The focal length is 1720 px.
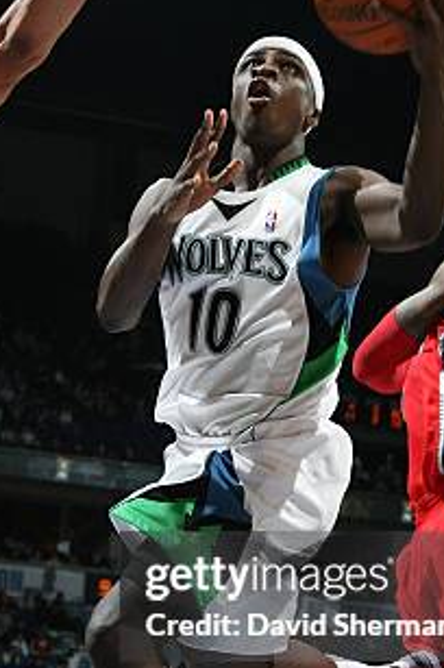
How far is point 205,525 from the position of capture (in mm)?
4306

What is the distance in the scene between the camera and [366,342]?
535 cm

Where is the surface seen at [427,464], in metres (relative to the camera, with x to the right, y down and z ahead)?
(0.59, 0.37, 4.93)

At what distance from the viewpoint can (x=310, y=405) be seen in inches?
180

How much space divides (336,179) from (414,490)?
3.23 ft

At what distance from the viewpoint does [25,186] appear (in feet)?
85.3

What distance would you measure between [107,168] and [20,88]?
2.14 meters

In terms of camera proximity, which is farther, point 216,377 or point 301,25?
point 301,25

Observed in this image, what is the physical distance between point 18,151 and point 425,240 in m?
22.3

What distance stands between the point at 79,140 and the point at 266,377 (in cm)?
2208

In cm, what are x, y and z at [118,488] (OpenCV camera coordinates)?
(-151, 225, 2508)

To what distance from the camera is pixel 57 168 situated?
26.2 m

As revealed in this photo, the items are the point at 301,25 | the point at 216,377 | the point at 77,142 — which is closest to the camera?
the point at 216,377

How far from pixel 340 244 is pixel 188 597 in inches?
40.5

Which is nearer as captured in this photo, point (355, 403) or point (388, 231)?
point (388, 231)

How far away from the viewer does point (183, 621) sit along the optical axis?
14.0 ft

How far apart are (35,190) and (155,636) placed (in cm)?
2220

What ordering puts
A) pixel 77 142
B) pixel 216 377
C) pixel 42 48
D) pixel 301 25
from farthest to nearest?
pixel 77 142 > pixel 301 25 > pixel 216 377 > pixel 42 48

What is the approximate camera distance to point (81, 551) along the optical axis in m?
26.4

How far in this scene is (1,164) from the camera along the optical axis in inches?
1014

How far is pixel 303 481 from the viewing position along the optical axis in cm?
452

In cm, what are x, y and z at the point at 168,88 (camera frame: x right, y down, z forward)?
(-75, -346, 2438)

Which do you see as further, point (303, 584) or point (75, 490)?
point (75, 490)
